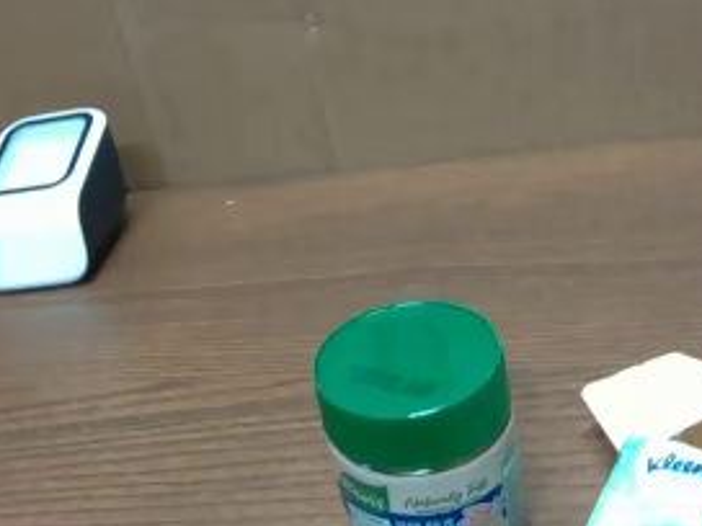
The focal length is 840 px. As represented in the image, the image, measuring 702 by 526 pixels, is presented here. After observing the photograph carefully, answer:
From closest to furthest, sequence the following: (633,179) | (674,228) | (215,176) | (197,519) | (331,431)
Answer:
(331,431) < (197,519) < (674,228) < (633,179) < (215,176)

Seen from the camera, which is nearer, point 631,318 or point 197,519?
point 197,519

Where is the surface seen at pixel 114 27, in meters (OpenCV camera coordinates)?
(-0.184, -0.184, 0.633)

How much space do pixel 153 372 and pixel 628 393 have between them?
25.0cm

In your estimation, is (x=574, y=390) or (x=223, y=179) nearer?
(x=574, y=390)

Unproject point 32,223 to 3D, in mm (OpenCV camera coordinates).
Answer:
(-214, -27, 552)

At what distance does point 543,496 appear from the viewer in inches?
13.25

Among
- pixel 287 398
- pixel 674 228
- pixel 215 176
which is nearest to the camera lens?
pixel 287 398

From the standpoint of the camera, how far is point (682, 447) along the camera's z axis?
0.934ft

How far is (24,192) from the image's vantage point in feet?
1.85

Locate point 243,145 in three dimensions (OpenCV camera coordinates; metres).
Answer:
(-0.087, -0.095, 0.667)

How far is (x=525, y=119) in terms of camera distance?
613mm

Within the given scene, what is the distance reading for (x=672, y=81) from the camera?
0.58 meters

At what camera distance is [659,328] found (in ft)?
1.36

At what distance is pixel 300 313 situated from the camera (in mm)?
485

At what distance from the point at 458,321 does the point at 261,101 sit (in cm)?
38.7

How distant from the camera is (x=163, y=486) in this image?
380 millimetres

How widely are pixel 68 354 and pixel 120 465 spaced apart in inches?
4.67

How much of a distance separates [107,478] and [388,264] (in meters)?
0.21

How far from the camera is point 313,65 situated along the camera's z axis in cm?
62.0

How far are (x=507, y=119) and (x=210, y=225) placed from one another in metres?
0.23

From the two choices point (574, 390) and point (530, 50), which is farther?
point (530, 50)

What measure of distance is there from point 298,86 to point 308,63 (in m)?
0.02
